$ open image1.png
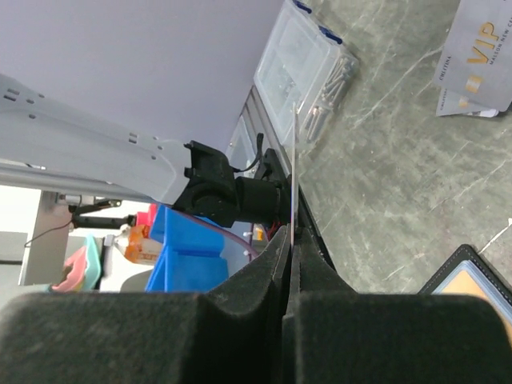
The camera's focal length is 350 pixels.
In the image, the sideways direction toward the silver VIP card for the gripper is right.
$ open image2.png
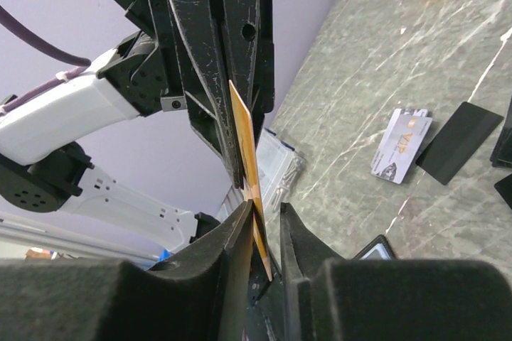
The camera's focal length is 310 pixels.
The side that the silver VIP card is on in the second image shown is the right.
